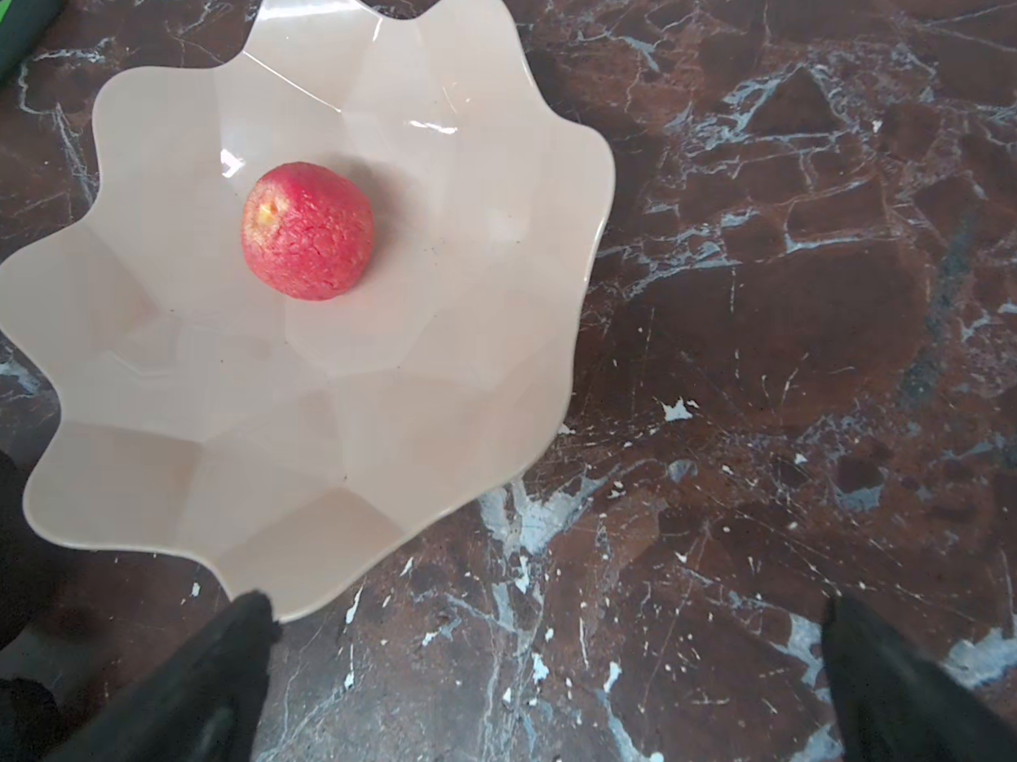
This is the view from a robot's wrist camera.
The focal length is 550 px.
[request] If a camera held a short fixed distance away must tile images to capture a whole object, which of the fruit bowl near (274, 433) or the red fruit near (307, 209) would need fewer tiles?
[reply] the red fruit
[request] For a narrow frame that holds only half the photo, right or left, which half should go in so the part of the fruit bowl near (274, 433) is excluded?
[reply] right
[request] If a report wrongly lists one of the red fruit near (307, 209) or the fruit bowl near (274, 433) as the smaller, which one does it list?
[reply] the fruit bowl
